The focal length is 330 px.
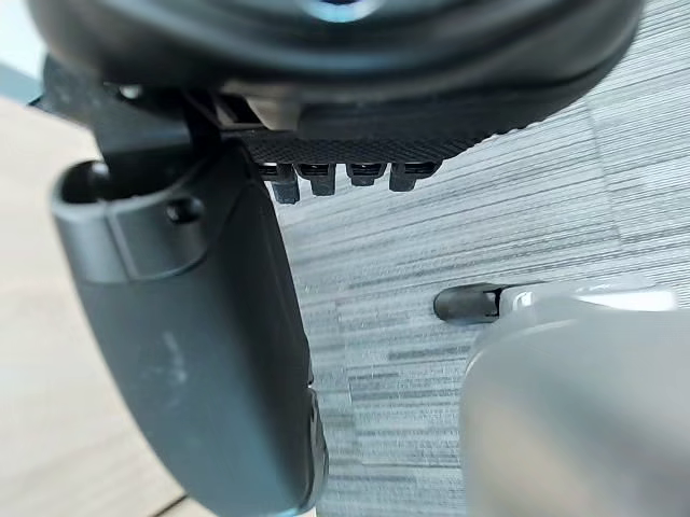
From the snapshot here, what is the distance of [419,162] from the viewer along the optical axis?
8.7 centimetres

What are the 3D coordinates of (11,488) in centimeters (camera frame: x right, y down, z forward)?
(-29.0, 19.3, 26.6)

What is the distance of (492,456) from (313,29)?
176mm

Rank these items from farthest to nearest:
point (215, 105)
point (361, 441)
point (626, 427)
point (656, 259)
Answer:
point (361, 441), point (656, 259), point (626, 427), point (215, 105)

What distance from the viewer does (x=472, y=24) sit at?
0.135ft

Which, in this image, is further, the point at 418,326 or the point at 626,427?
the point at 418,326

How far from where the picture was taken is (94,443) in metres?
0.332

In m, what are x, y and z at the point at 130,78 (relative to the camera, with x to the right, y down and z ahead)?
(-0.030, -0.025, 0.045)

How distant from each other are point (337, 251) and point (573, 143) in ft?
1.484

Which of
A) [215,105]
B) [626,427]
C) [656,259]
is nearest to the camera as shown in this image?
[215,105]

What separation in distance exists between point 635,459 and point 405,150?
152 millimetres

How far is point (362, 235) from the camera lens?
667 mm

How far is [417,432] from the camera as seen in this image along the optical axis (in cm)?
60.0

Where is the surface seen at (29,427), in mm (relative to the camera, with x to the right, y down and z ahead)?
(-288, 148, 287)

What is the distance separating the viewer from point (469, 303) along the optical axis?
544 millimetres

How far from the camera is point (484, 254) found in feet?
1.882

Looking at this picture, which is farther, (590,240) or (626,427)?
(590,240)

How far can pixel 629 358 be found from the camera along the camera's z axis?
0.148 metres

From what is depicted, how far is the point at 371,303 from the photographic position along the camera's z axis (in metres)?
0.651

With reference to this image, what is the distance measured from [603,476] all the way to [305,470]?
126 millimetres

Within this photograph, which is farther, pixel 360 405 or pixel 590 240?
pixel 360 405

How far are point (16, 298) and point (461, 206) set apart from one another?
0.605 meters

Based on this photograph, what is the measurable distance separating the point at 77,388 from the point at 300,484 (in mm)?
367
